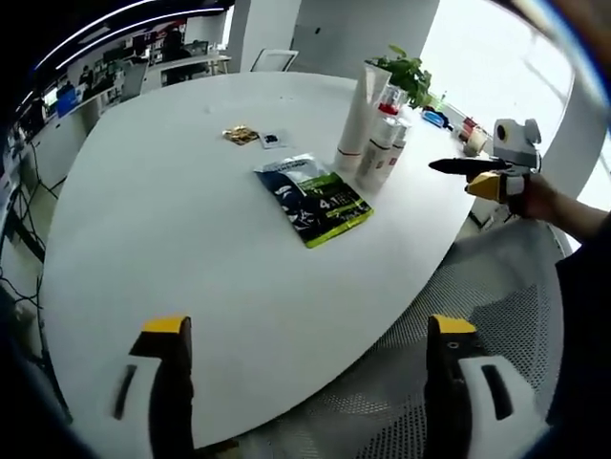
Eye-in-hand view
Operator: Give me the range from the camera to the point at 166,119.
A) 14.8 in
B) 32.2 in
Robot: A
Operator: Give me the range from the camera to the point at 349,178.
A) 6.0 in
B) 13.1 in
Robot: B
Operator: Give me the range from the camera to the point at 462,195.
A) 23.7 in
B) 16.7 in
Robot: B
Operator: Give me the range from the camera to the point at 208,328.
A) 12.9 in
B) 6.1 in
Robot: B
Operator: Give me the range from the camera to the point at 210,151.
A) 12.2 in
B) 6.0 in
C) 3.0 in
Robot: A
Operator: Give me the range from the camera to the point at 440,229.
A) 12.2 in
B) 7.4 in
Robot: A
